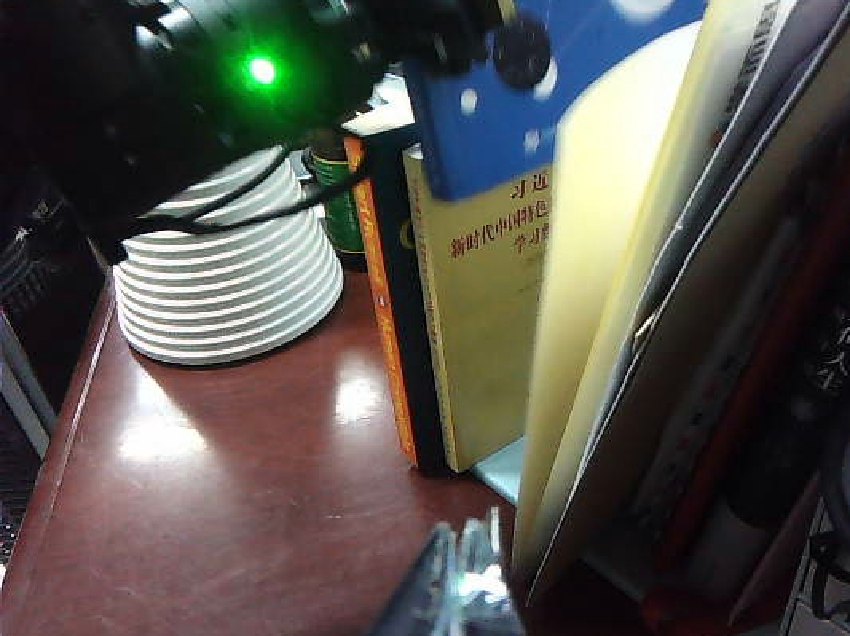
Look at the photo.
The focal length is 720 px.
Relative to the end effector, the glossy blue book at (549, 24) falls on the right.
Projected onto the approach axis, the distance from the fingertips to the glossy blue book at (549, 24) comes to 26.2 centimetres.
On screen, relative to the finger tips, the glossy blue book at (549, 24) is higher.
